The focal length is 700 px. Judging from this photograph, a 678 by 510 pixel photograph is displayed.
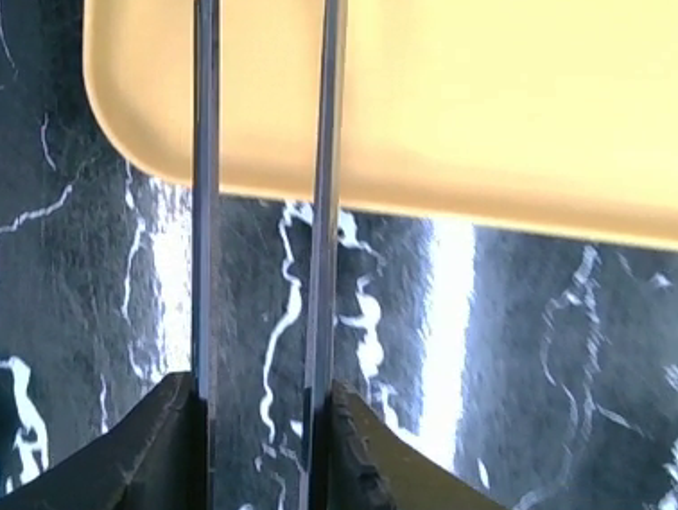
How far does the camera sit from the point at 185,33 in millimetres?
212

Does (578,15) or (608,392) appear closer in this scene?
(578,15)

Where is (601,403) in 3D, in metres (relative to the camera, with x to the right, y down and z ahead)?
(0.089, 0.051, 0.244)

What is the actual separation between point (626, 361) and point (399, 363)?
7.5cm

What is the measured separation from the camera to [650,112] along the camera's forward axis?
0.217m

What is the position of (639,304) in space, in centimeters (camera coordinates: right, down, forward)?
(9.7, 1.6, 23.5)

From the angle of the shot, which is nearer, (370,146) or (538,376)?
(370,146)

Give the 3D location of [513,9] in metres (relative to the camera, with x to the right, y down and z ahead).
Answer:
(0.050, -0.070, 0.211)

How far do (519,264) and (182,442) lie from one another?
152 millimetres

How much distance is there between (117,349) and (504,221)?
137 mm

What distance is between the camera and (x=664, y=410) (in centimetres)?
24.4

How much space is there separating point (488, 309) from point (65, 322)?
0.146m

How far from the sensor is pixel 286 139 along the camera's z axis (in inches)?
8.62

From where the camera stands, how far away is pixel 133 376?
243mm

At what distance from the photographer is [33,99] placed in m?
0.220

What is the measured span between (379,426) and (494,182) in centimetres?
12.7

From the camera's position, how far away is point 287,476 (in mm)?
252

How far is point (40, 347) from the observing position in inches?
9.46

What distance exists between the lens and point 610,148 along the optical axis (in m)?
0.220

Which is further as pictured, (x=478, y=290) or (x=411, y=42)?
(x=478, y=290)

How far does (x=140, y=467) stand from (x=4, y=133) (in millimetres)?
172
